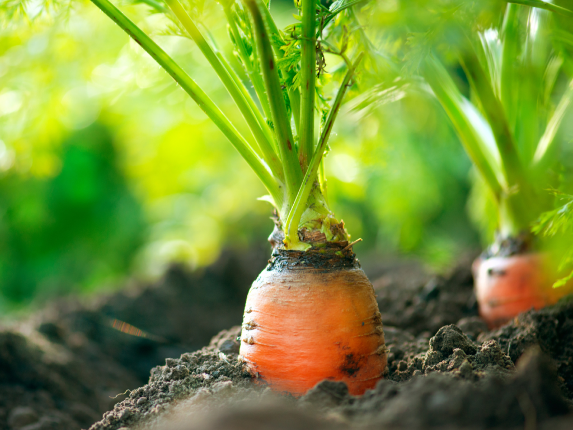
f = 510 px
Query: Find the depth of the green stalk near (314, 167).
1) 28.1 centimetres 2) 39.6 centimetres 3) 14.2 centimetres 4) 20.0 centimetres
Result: 3) 14.2 centimetres
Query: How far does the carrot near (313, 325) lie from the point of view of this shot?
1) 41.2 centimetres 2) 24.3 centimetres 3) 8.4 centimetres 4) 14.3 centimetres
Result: 4) 14.3 centimetres
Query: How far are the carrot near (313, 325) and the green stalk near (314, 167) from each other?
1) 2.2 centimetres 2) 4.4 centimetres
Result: 2) 4.4 centimetres
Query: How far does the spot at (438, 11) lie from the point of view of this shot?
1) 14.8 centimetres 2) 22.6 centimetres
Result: 1) 14.8 centimetres
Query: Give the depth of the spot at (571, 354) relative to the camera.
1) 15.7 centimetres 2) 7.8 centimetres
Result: 1) 15.7 centimetres
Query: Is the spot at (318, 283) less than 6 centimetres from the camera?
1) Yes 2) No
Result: 2) No
